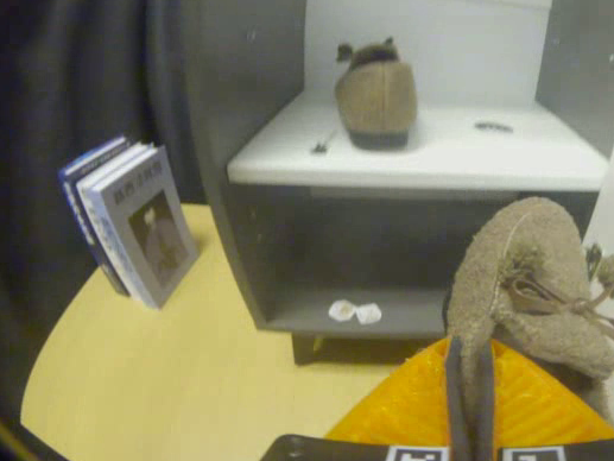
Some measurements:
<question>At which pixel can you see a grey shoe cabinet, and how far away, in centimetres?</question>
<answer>(245, 48), 31 cm</answer>
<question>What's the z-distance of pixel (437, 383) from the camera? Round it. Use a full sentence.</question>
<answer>The depth of pixel (437, 383) is 11 cm.</answer>
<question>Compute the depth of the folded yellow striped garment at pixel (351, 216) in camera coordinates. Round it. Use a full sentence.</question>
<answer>I don't see the folded yellow striped garment anywhere in the frame.</answer>
